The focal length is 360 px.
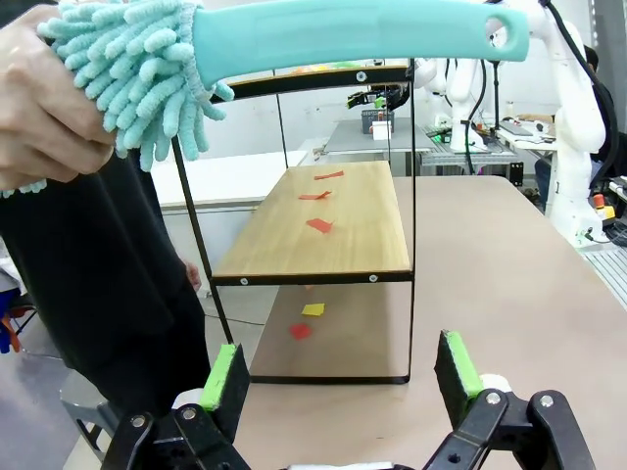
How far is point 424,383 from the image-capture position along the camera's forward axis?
38.8cm

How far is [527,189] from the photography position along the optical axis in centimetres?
315.7

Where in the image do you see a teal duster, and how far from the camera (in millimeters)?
(353, 33), 125 millimeters

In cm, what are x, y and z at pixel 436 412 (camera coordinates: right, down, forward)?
(13.1, 19.0, 34.7)

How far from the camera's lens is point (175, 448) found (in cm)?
8.4

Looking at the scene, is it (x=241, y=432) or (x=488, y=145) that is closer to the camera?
(x=241, y=432)

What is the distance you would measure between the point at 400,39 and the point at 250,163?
1391mm

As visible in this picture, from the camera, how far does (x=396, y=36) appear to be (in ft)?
0.41

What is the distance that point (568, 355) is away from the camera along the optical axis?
1.231 feet

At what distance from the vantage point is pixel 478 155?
1930 mm

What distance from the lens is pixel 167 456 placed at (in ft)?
0.28

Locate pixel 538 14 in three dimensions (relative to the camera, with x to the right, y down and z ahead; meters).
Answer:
(0.520, -0.534, 0.597)

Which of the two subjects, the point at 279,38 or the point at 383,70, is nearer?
the point at 279,38

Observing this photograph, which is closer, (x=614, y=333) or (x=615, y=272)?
(x=614, y=333)

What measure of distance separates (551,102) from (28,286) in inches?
163.96

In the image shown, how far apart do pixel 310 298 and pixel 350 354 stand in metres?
0.15

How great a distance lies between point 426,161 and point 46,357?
249.8cm

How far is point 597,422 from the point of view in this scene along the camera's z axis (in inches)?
10.79
